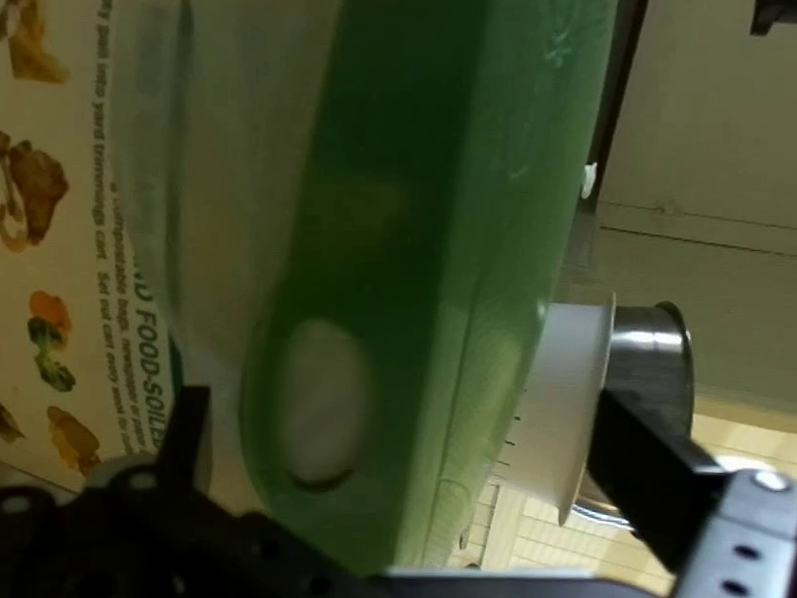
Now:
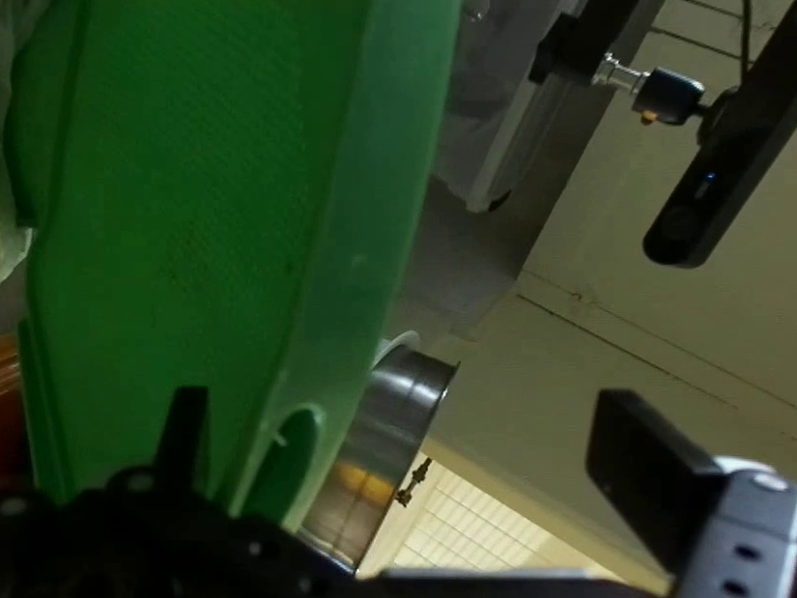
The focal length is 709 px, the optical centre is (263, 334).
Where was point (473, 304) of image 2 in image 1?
[575, 249]
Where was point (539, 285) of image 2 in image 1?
[618, 211]
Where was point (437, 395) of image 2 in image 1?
[679, 339]
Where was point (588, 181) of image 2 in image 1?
[641, 103]
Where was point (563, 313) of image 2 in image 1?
[650, 230]
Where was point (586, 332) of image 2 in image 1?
[678, 240]
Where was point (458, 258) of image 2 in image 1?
hidden
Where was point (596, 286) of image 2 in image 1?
[675, 195]
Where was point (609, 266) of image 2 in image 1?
[682, 173]
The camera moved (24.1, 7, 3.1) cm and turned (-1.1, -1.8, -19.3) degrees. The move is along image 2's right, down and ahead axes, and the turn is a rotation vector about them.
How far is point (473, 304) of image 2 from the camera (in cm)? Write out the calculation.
In image 1: (575, 249)
Lens distortion: small
Without the rotation = (575, 249) rotated by (1.1, 1.8, 19.3) degrees = (615, 348)
Shift in x = 615 - 473 = 142 px
Pixels from centre = 615 - 263 = 352 px
Depth = (focal length × move right - pixels from centre × move ahead) / shift = (709 × 24.1 - 352 × 3.1) / 142 = (17086.9 - 1091.2) / 142 = 15995.7 / 142 = 112.6 cm
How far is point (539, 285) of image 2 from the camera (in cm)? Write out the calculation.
In image 1: (618, 211)
Lens distortion: small
Without the rotation = (618, 211) rotated by (1.1, 1.8, 19.3) degrees = (670, 326)
Shift in x = 670 - 539 = 131 px
Pixels from centre = 670 - 263 = 407 px
Depth = (focal length × move right - pixels from centre × move ahead) / shift = (709 × 24.1 - 407 × 3.1) / 131 = (17086.9 - 1261.7) / 131 = 15825.2 / 131 = 120.8 cm
